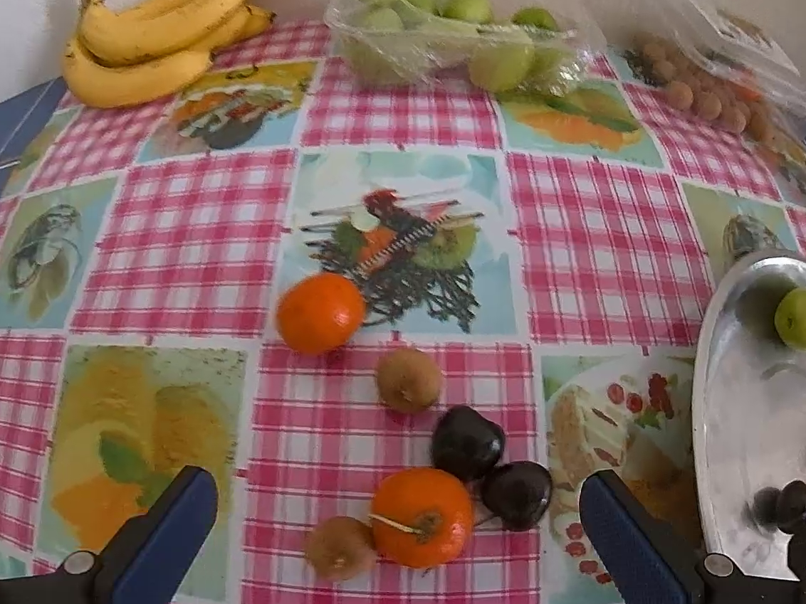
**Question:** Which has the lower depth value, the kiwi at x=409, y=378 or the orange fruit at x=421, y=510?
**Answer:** The orange fruit

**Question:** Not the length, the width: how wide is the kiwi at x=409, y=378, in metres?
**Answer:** About 0.025 m

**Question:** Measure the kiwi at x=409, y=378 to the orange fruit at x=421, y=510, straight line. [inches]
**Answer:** About 2.0 in

